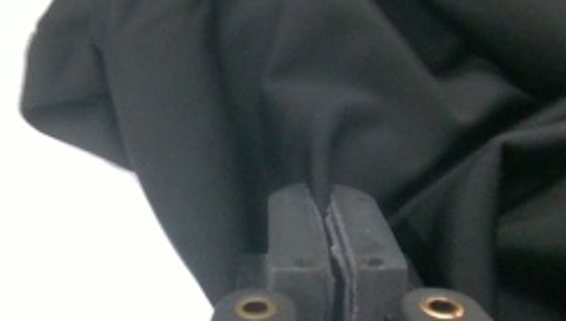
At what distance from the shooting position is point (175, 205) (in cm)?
14.3

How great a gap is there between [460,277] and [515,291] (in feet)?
0.07

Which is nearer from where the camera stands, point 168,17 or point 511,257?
point 511,257

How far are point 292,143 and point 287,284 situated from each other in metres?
0.07

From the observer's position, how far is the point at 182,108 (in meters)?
0.15

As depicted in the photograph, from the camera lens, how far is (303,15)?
0.545 feet

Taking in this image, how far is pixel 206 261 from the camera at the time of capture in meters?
0.13

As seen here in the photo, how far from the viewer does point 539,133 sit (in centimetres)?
13.9

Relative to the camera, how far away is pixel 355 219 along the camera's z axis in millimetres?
93

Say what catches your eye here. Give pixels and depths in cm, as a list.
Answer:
- cloth [478, 91]: 16.1 cm

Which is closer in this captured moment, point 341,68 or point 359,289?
point 359,289

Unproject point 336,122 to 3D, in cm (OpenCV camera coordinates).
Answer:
(1.5, -1.1, 14.4)

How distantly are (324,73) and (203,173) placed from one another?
49mm

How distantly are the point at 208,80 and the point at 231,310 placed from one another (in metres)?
0.10

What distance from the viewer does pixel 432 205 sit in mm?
127

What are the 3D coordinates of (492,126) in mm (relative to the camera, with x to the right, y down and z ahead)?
(61, -10, 149)

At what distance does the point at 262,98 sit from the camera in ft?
0.53

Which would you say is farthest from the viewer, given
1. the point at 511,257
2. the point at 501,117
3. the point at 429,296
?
the point at 501,117
